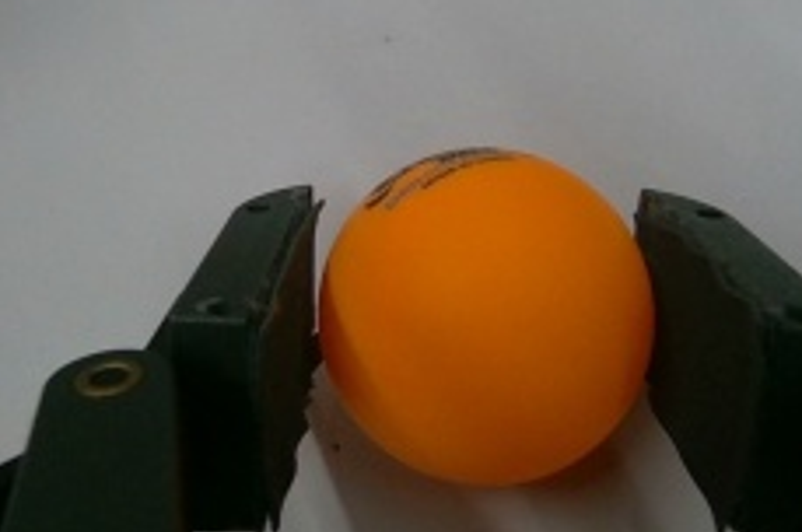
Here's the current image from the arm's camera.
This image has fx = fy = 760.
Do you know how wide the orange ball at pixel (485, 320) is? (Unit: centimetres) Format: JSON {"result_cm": 3.4}
